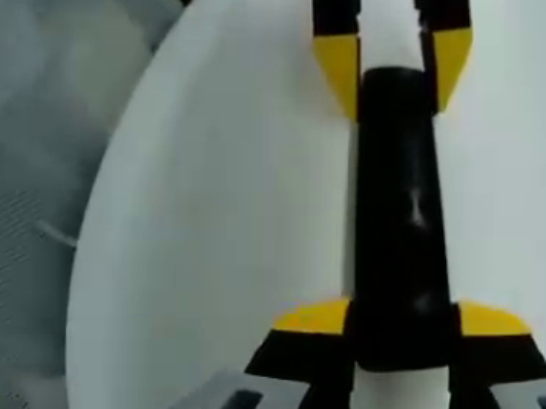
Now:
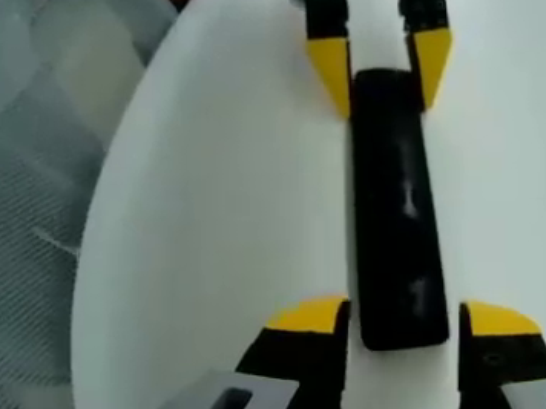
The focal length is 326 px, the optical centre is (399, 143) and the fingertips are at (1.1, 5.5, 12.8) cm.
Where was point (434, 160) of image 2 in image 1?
[445, 164]
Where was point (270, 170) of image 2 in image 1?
[272, 172]
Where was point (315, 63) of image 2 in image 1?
[320, 60]
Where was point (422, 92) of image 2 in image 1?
[436, 94]
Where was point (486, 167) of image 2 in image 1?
[499, 174]
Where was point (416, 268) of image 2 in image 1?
[422, 272]
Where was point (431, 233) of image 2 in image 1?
[439, 237]
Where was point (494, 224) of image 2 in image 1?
[504, 232]
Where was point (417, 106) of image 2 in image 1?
[430, 108]
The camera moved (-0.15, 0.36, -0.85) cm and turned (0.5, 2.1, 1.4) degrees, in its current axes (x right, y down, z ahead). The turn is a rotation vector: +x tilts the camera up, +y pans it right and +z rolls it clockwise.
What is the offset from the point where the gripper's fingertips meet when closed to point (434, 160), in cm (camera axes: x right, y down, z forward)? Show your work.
In image 1: (445, 164)
Lens distortion: small
Without the rotation = (445, 164) rotated by (-0.5, -2.1, -1.4) degrees = (433, 166)
Disparity in y = 166 - 160 = 6 px, too small to triangulate
Estimated depth ~ 18.4 cm
Right of the camera = (x - centre x) * depth / focal length = (434 - 399) * 18.4 / 326 = 2.0 cm
Down from the camera = (y - centre y) * depth / focal length = (160 - 143) * 18.4 / 326 = 1.0 cm
Offset = (right, down, depth) - fingertips = (2.0, 1.0, 18.4) - (1.1, 5.5, 12.8) = (0.9, -4.5, 5.6) cm
Between the fingers? no
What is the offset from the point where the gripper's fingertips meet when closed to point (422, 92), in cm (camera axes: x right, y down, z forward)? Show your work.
In image 1: (436, 94)
Lens distortion: small
Without the rotation = (436, 94) rotated by (-0.5, -2.1, -1.4) degrees = (423, 96)
Disparity in y = 96 - 92 = 4 px, too small to triangulate
Estimated depth ~ 18.4 cm
Right of the camera = (x - centre x) * depth / focal length = (422 - 399) * 18.4 / 326 = 1.3 cm
Down from the camera = (y - centre y) * depth / focal length = (92 - 143) * 18.4 / 326 = -2.9 cm
Offset = (right, down, depth) - fingertips = (1.3, -2.9, 18.4) - (1.1, 5.5, 12.8) = (0.2, -8.4, 5.6) cm
Between the fingers? no
